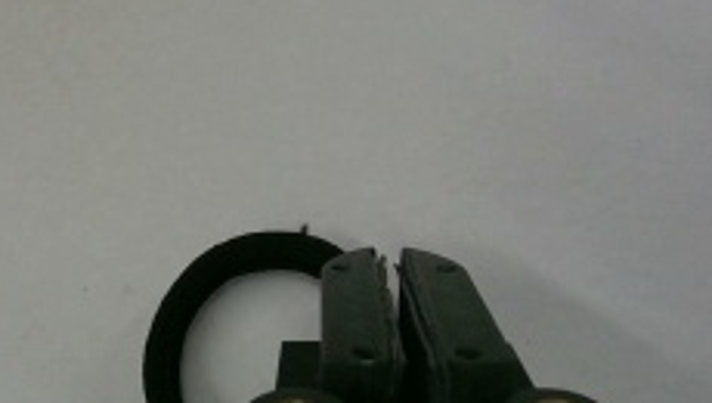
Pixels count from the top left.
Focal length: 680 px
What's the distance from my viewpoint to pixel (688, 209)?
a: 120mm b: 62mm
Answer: a: 120mm
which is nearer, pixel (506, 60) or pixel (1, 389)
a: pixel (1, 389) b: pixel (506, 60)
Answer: a: pixel (1, 389)
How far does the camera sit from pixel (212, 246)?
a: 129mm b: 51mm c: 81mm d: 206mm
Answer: a: 129mm
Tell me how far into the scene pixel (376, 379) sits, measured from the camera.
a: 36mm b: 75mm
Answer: b: 75mm
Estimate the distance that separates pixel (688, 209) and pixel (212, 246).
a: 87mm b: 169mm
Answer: a: 87mm
